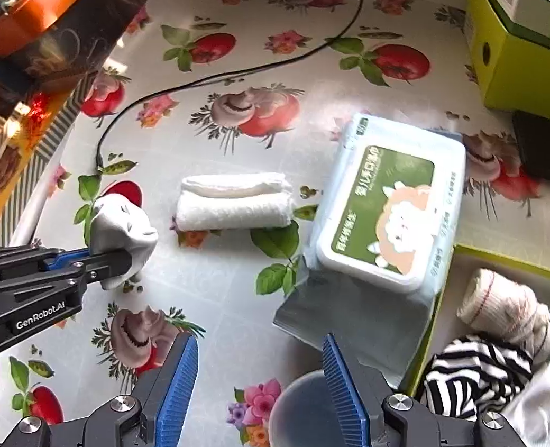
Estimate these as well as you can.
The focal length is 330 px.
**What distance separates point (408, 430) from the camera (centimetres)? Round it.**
6 centimetres

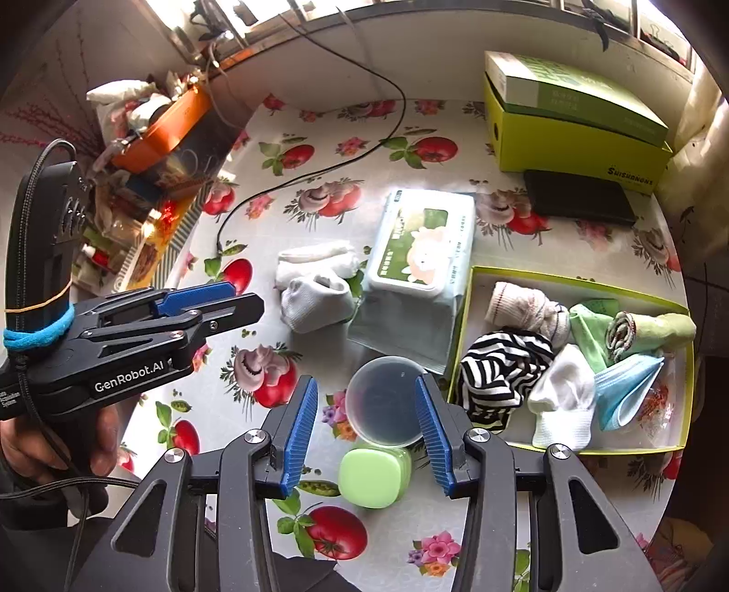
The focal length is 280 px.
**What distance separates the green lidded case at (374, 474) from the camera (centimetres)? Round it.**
18 centimetres

